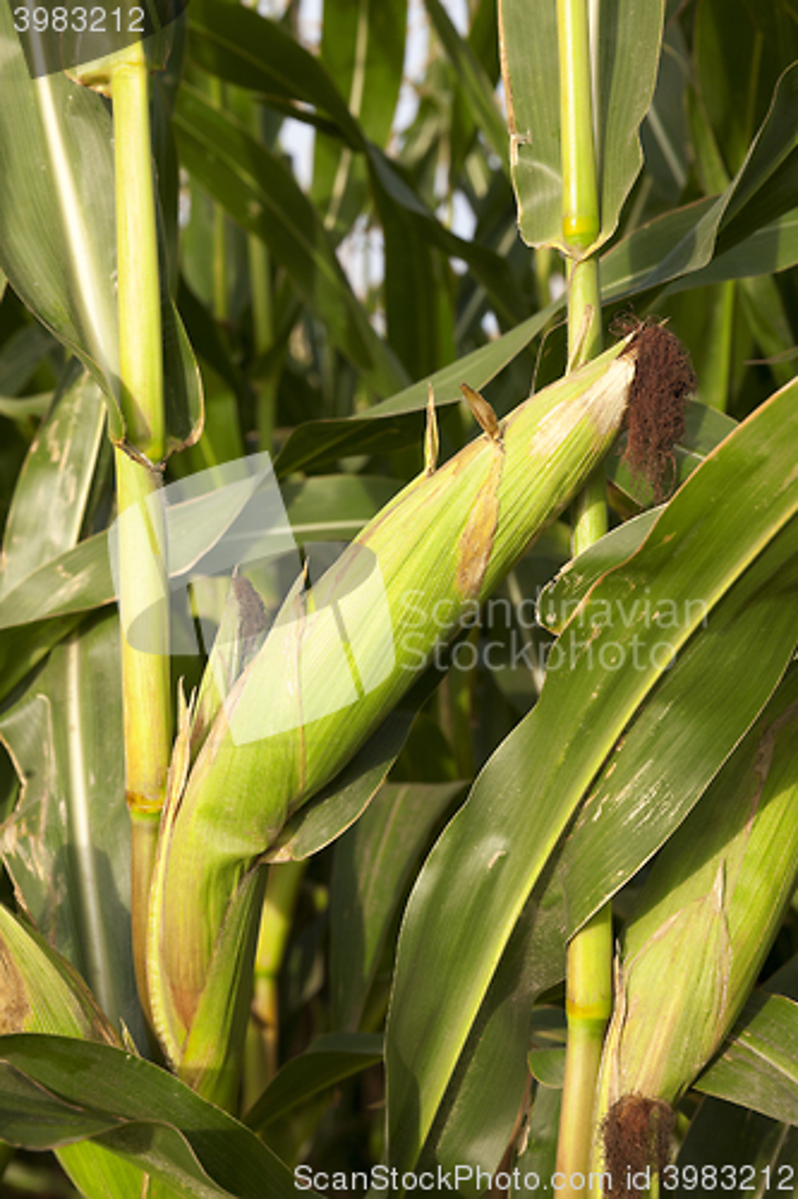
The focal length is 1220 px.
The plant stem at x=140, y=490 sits 0.41 meters from the camera.
